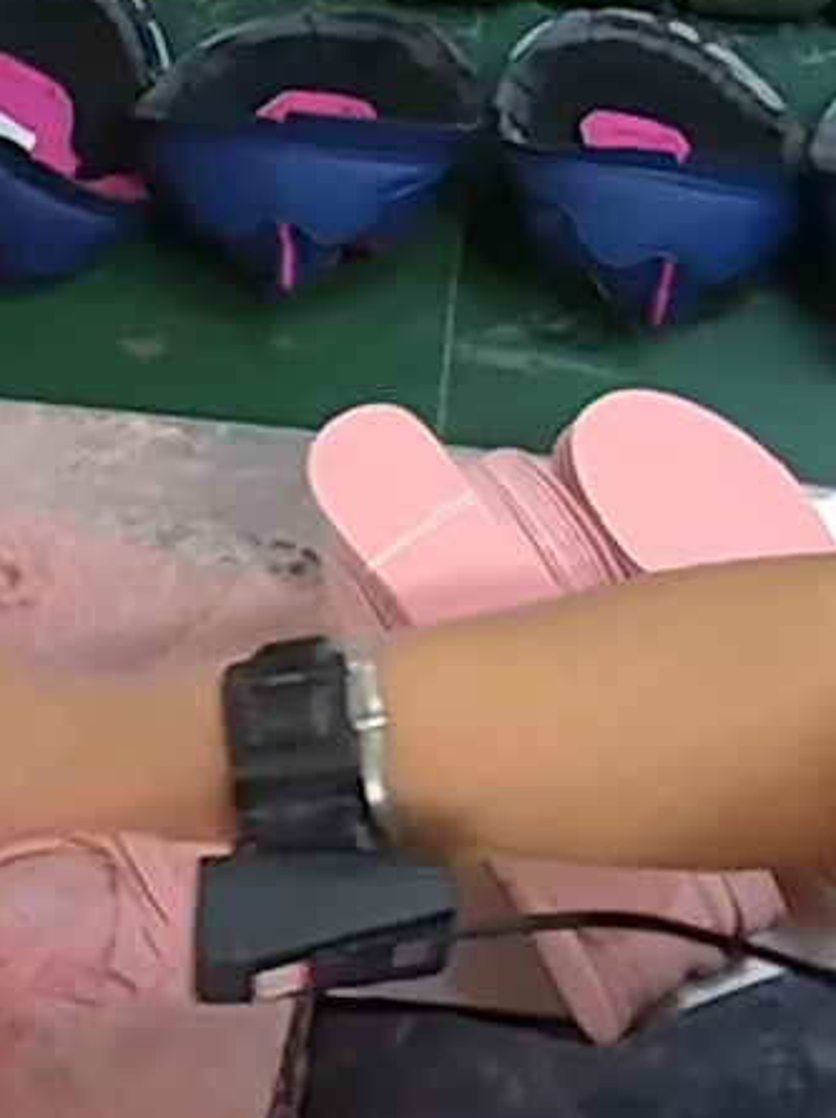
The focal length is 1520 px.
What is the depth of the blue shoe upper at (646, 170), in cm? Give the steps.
Edge pixels: (646, 15), (646, 330)
Actual size ≈ 16.3 cm
Size in the image = 330 − 15 = 315 px
Distance = focal length × actual size / size in the image = 1520 × 16.3 / 315 = 78.7 cm
